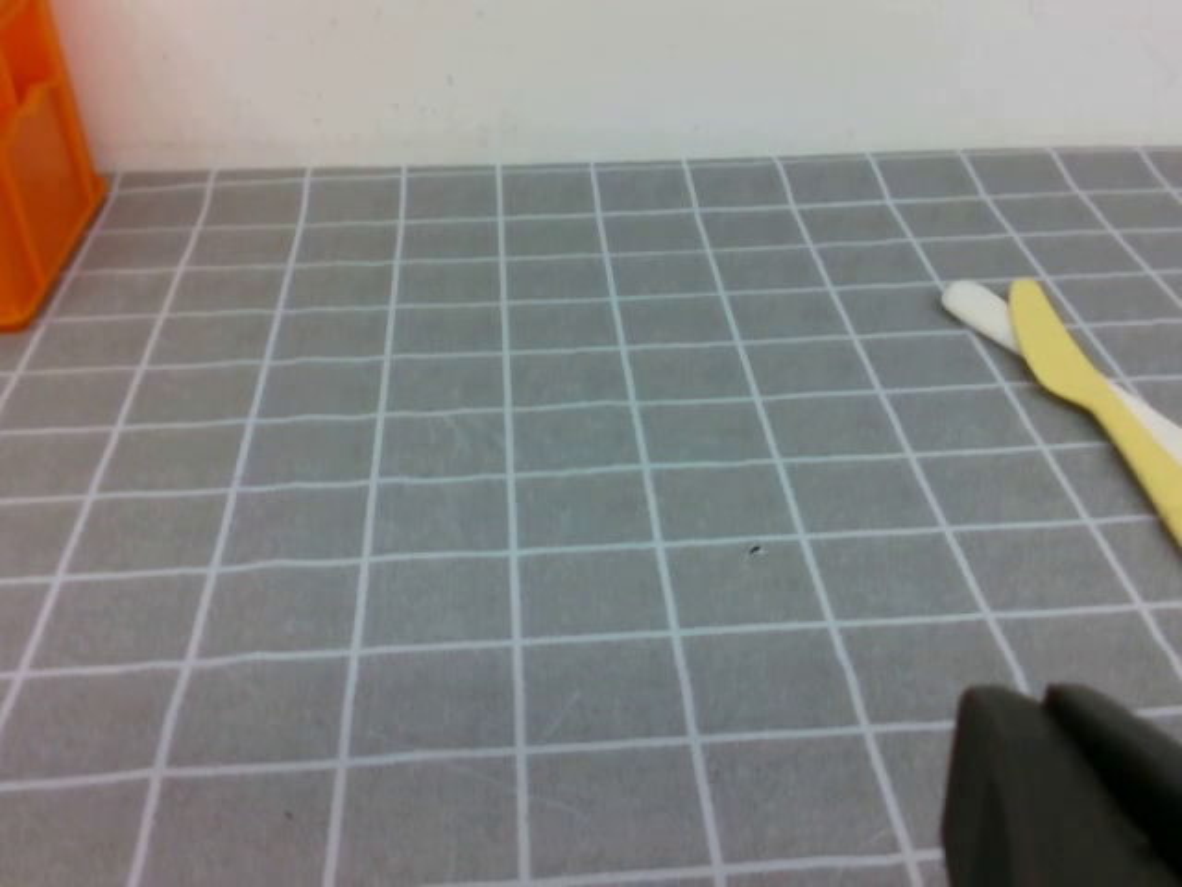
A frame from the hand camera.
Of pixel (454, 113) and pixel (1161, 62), pixel (454, 113) is lower.
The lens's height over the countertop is 0.273 m.
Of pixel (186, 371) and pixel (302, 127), pixel (186, 371) is lower.
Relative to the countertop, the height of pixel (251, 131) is 0.019 m.
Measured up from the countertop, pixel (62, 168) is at 0.036 m.
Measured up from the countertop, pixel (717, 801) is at 0.000 m.
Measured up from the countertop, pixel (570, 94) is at 0.036 m.
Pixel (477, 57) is 0.056 m above the countertop.
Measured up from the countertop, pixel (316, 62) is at 0.054 m.
